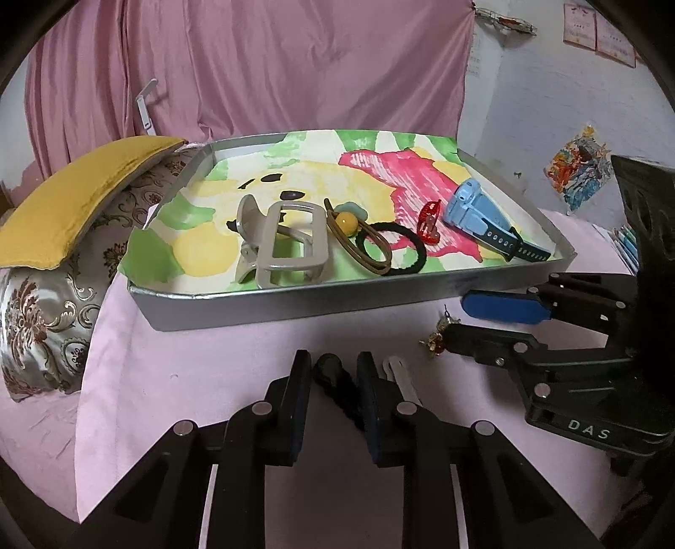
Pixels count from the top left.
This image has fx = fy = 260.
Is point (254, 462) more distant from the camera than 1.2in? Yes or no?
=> Yes.
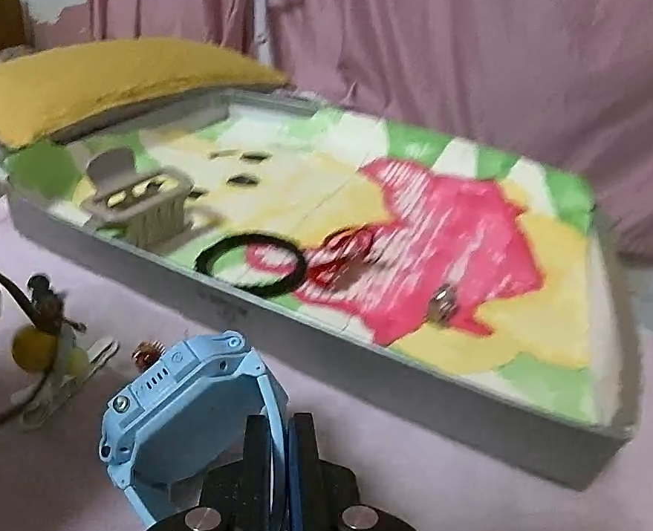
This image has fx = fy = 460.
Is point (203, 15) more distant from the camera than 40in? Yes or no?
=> Yes.
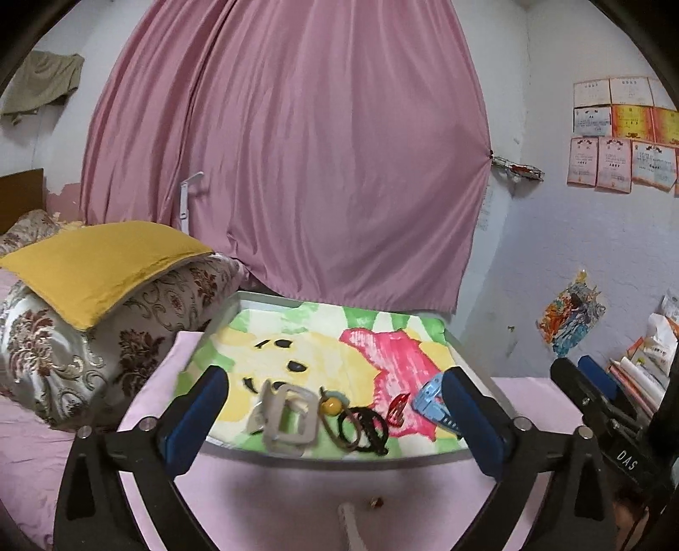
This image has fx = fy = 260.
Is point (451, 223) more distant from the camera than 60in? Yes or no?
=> No.
